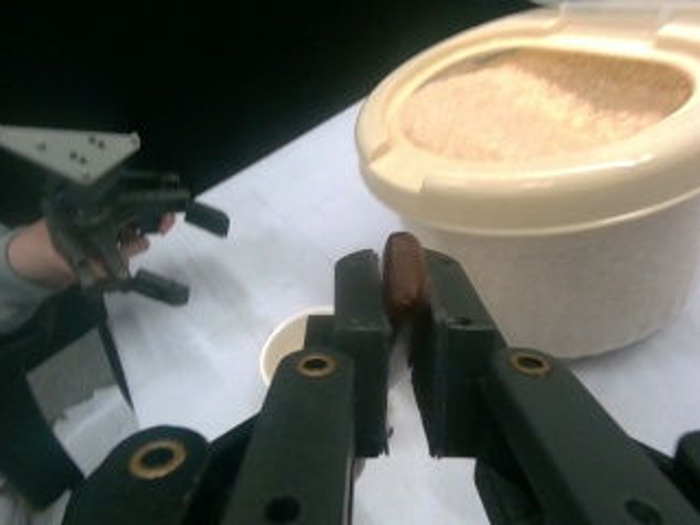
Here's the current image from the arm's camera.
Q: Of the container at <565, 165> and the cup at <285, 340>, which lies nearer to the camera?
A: the container
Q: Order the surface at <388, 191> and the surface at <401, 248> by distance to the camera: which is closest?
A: the surface at <401, 248>
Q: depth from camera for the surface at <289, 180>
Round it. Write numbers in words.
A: fifty-six centimetres
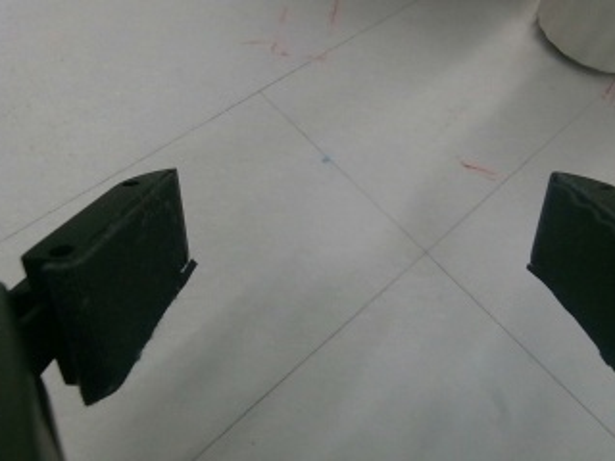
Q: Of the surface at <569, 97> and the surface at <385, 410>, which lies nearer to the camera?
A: the surface at <385, 410>
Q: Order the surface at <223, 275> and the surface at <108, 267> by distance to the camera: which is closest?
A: the surface at <108, 267>
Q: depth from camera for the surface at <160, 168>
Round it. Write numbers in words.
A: fifteen centimetres
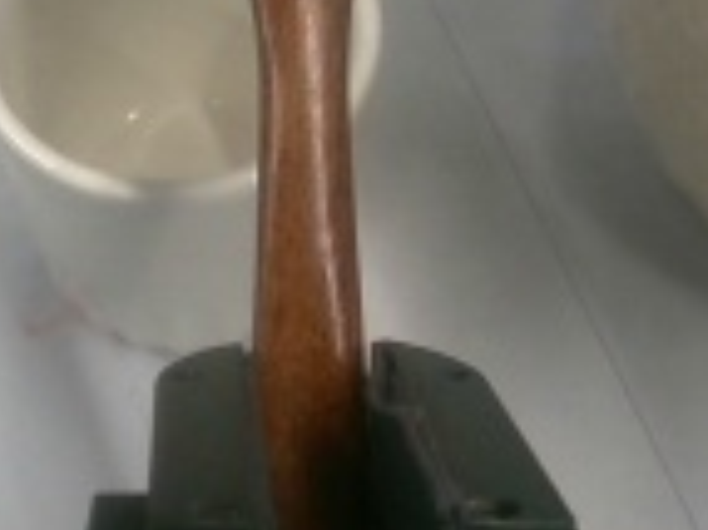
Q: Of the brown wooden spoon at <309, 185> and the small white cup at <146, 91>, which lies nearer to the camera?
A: the brown wooden spoon
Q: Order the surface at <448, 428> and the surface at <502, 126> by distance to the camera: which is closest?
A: the surface at <448, 428>
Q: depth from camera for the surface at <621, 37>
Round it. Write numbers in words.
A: twenty-two centimetres
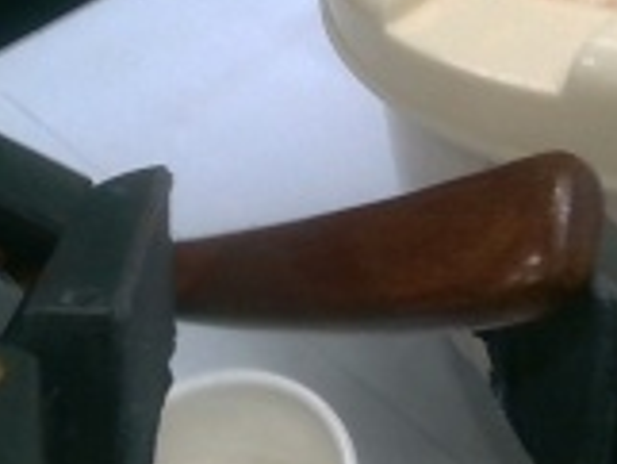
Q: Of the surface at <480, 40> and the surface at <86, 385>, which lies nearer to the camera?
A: the surface at <86, 385>
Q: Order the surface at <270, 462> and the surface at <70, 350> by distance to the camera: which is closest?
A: the surface at <70, 350>
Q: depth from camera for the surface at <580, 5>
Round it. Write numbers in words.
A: sixteen centimetres
